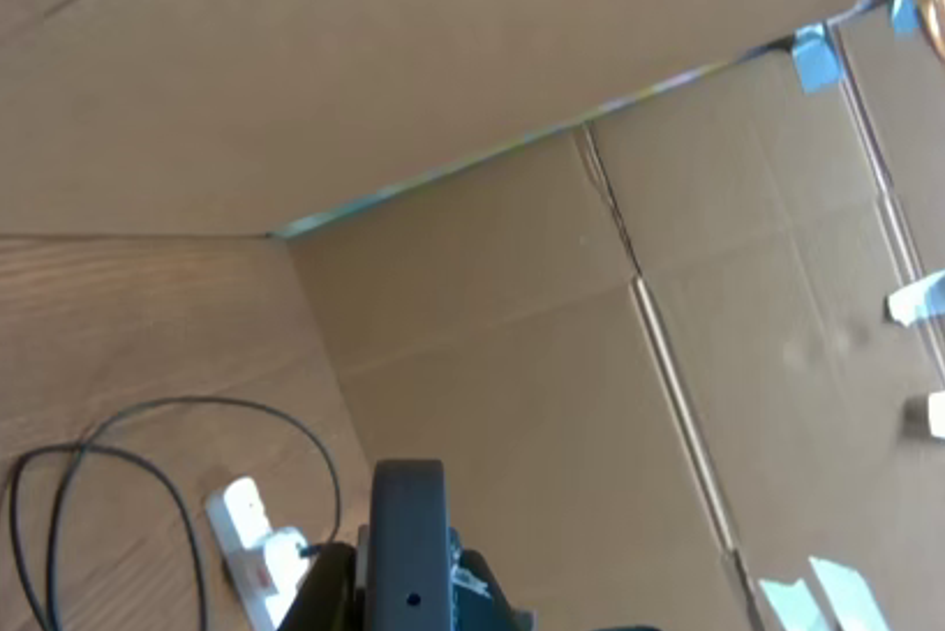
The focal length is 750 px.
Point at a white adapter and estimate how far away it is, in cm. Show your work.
Location: (262, 548)
Opposite edges: (229, 572), (304, 541)
Span in the image = sqrt((304 - 229)^2 + (572 - 541)^2) = 81 px
Actual span ≈ 7.2 cm
Depth = focal length * actual span / span in the image = 750 * 7.2 / 81 = 66.7 cm
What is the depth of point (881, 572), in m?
0.93
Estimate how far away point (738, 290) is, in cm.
94.1
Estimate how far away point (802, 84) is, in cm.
89.9
